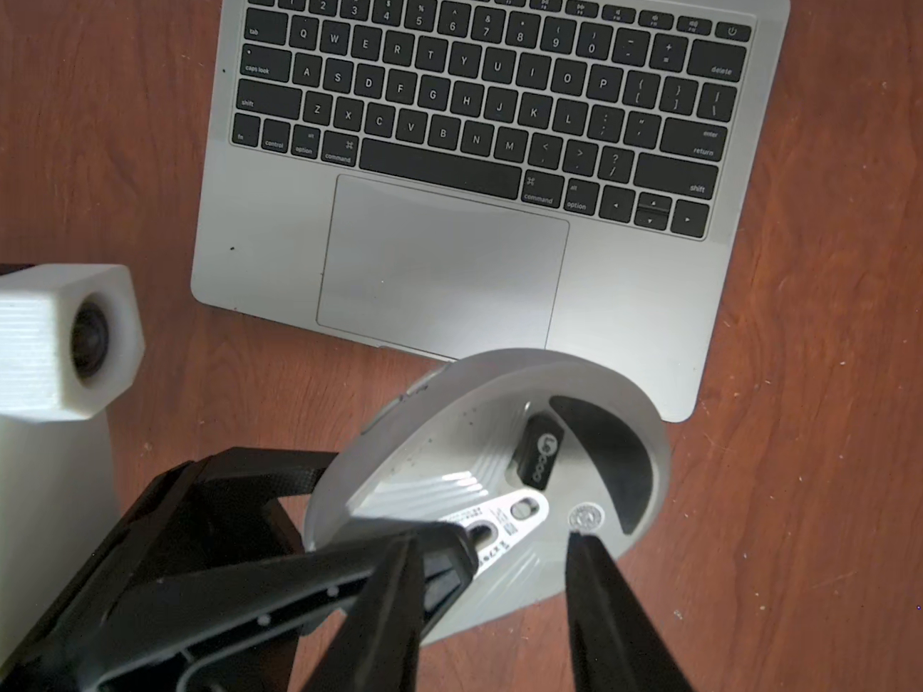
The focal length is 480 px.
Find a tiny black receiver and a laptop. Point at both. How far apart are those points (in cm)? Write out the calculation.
Tiny black receiver: pixel (543, 437), depth: about 13.0 cm
Laptop: pixel (500, 50), depth: about 26.2 cm
Offset across the image: about 16.0 cm
Depth offset = 26.2 - 13.0 = 13.2 cm
Distance = sqrt(offset across the image^2 + depth offset^2) = sqrt(16.0^2 + 13.2^2) = 20.7 cm
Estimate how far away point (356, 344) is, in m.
0.29
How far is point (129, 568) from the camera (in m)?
0.13
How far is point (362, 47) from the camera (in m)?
0.27
